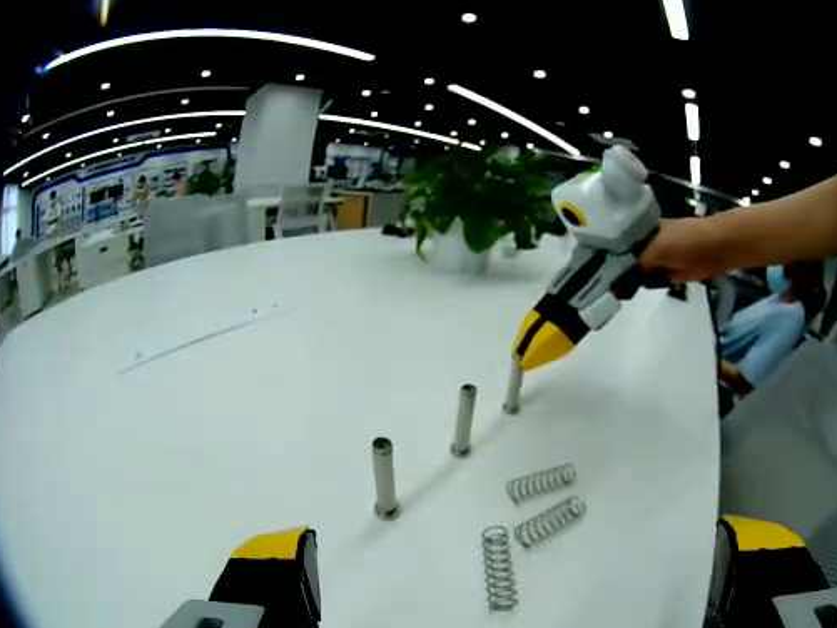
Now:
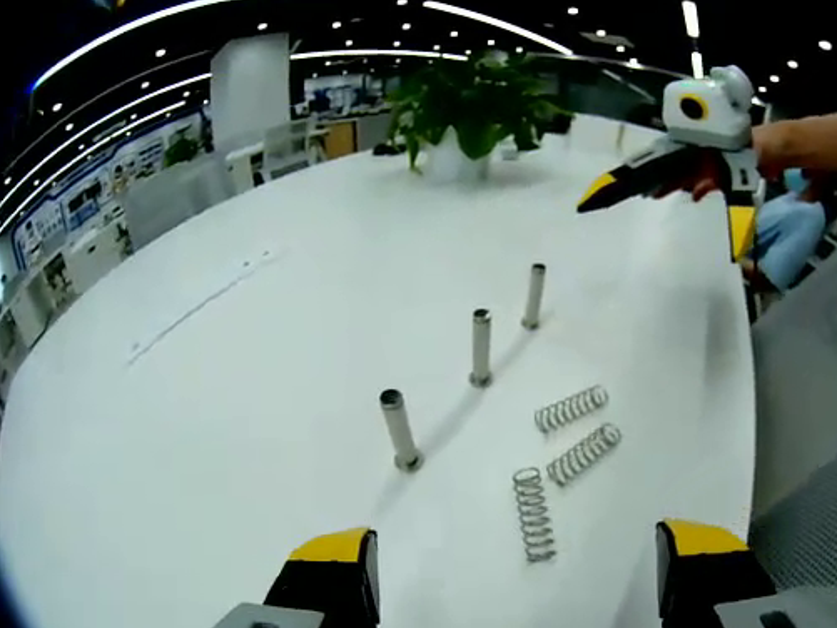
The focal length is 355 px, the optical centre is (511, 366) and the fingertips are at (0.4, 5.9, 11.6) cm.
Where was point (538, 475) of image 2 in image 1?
[506, 534]
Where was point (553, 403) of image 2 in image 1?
[525, 475]
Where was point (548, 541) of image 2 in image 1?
[511, 593]
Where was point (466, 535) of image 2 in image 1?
[435, 580]
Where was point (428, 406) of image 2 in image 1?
[410, 466]
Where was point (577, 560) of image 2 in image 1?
[537, 612]
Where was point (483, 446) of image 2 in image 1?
[457, 506]
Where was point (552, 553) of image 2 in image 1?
[514, 604]
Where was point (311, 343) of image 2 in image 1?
[306, 393]
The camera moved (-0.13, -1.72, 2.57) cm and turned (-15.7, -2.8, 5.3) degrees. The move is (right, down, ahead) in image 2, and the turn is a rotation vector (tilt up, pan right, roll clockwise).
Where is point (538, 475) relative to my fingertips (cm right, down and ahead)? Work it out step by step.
Same point in image 1: (506, 534)
Lens distortion: too large to triangulate
Depth ≈ 20.3 cm
Right of the camera ≈ 1.6 cm
Down from the camera ≈ 6.5 cm
Offset = (right, down, depth) − fingertips = (1.6, 6.5, 20.3) − (0.4, 5.9, 11.6) = (1.2, 0.6, 8.7) cm
Would closing now pinch that exact spot? no
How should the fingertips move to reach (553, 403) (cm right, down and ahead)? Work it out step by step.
Same point in image 1: (525, 475)
Lens distortion: too large to triangulate
Depth ≈ 24.9 cm
Right of the camera = (x − centre x) × depth / focal length = (553 − 511) × 24.9 / 355 = 2.9 cm
Down from the camera = (y − centre y) × depth / focal length = (403 − 366) × 24.9 / 355 = 2.6 cm
Offset = (right, down, depth) − fingertips = (2.9, 2.6, 24.9) − (0.4, 5.9, 11.6) = (2.5, -3.3, 13.3) cm
Would closing now pinch that exact spot? no
